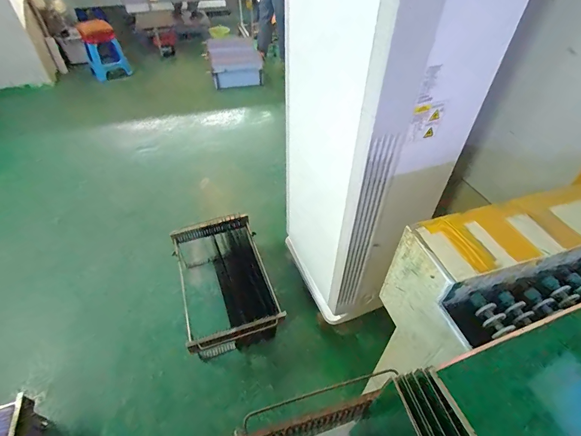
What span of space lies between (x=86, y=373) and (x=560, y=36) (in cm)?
223.0

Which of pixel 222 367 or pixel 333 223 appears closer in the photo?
pixel 222 367

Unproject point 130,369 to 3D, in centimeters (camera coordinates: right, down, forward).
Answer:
(-77.8, 73.6, 157.9)

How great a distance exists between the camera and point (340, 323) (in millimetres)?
1610

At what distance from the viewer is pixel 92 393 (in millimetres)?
1502

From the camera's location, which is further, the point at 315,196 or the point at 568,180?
the point at 315,196

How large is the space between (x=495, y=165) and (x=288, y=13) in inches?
34.50

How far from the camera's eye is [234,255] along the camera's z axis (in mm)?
1979

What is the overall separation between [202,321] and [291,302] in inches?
19.20

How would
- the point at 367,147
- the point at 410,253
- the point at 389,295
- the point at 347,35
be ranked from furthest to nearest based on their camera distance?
the point at 347,35 → the point at 367,147 → the point at 389,295 → the point at 410,253

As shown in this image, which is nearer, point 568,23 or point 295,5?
point 568,23

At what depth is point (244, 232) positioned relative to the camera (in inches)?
74.83

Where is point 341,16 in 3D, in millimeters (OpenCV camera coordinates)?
(182, -712, 1150)

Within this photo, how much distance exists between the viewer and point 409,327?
717 millimetres

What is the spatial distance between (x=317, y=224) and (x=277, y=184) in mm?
817

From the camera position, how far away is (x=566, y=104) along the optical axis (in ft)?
2.970

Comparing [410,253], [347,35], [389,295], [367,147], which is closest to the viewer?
[410,253]

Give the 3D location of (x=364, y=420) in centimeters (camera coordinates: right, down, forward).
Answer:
(20.1, 55.0, 88.2)

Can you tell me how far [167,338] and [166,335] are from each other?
0.051 feet

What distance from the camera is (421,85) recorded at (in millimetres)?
790

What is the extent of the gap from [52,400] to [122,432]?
0.373 metres

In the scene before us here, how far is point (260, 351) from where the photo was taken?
162.6 centimetres

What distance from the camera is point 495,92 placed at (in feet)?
3.396
